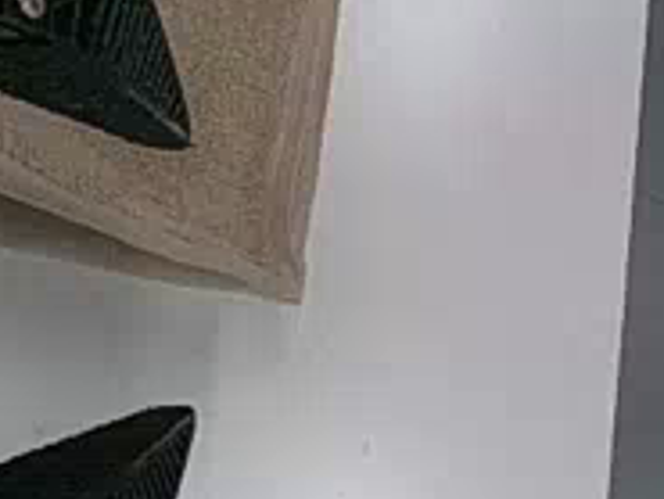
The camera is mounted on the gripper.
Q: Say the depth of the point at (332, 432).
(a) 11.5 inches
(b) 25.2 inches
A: a
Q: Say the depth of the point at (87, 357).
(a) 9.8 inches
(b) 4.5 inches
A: a
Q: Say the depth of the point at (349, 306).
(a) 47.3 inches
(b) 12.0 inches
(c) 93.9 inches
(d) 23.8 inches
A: b
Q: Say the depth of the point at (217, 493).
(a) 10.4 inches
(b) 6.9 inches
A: a
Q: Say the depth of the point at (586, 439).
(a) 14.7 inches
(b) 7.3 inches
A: a
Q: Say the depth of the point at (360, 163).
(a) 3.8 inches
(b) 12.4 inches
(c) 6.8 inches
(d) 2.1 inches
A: b
